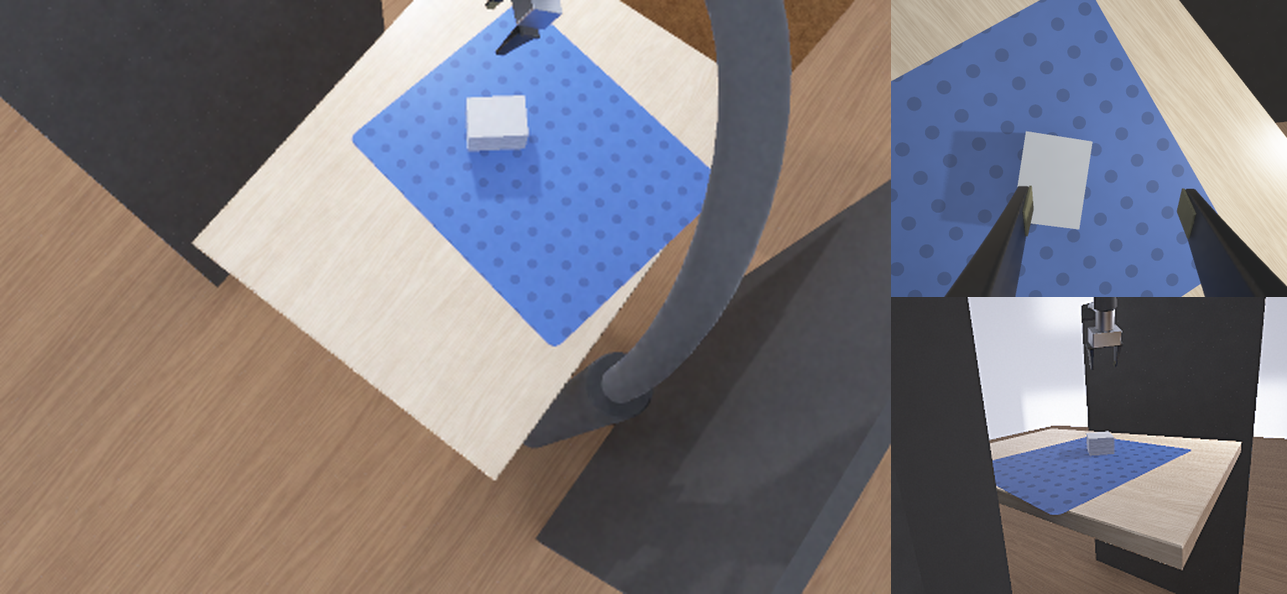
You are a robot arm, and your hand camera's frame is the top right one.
How far from the camera would you say the block @ (x=1056, y=177) is?
Answer: Its depth is about 28.4 cm.
Let me know the depth of the surface at (x=1275, y=127).
Answer: Roughly 35.2 cm from the viewpoint.
How much farther away does the surface at (x=1213, y=32) sit than the surface at (x=959, y=120)?
Answer: I'd say 45.6 cm.
For the surface at (x=1051, y=144) and the surface at (x=1137, y=77), whose distance to the camera is larger?
Answer: The surface at (x=1137, y=77) lies farther out.
